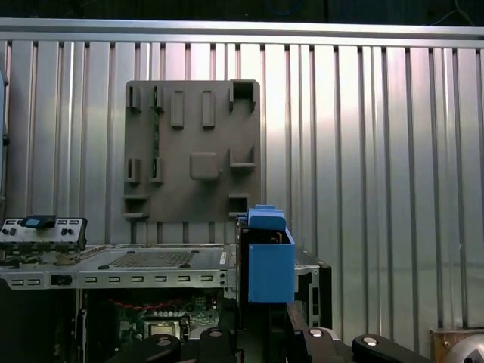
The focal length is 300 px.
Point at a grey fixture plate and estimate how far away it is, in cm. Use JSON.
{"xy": [192, 139], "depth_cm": 45.5}
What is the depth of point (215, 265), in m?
0.302
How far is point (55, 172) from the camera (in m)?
0.453
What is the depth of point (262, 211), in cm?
14.5
